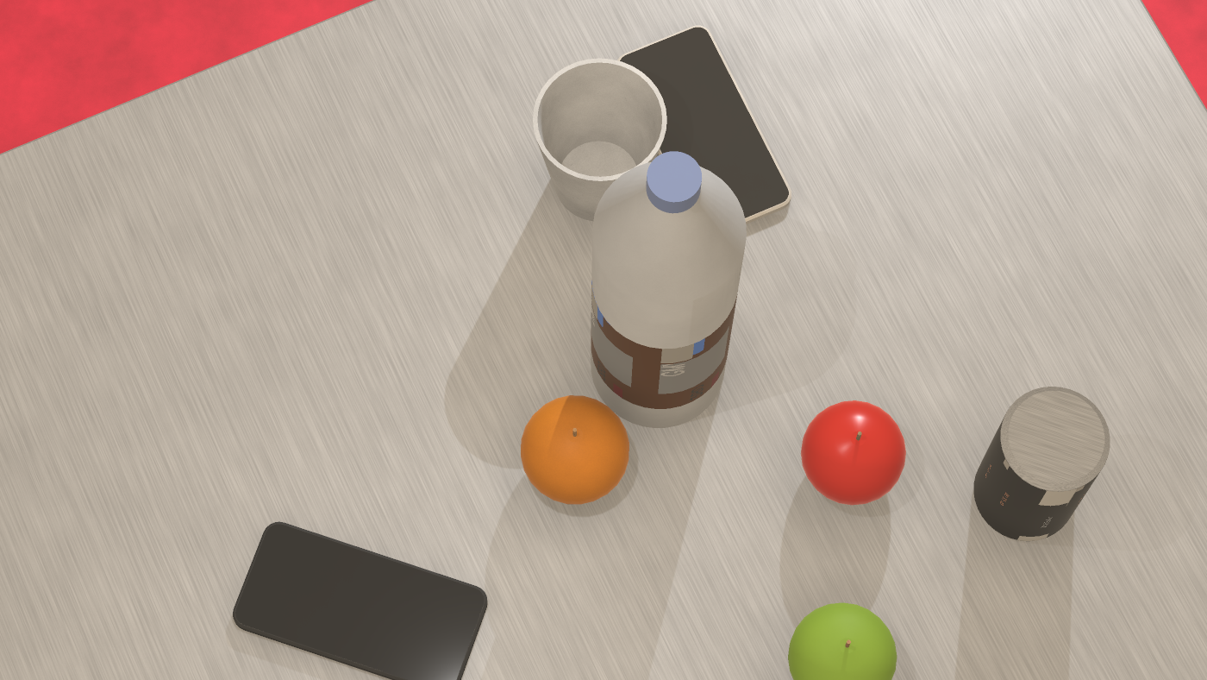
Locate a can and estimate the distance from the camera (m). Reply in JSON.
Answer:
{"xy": [1041, 463], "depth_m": 1.560}

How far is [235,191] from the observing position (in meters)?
1.75

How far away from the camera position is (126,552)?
5.454 ft

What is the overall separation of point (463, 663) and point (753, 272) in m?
0.33

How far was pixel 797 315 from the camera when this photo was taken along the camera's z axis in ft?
5.65

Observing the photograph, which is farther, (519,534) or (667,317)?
(519,534)

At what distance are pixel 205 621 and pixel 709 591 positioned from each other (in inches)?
12.58

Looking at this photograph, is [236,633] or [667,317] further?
[236,633]

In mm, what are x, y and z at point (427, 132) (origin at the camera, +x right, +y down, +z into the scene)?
(-119, -140, 1762)

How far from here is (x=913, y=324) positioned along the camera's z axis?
67.69 inches

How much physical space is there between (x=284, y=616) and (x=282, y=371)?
0.545ft

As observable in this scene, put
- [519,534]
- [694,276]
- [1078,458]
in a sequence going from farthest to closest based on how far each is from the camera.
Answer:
[519,534]
[1078,458]
[694,276]

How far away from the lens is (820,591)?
5.440 feet

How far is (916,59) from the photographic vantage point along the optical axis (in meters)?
1.78

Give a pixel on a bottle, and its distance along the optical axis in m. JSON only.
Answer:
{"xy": [664, 290], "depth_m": 1.468}

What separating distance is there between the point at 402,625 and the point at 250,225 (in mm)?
294

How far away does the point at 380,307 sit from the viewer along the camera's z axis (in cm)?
172.0

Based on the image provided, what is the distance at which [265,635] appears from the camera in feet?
5.38

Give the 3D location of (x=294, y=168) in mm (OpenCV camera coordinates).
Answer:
(-208, -115, 1753)
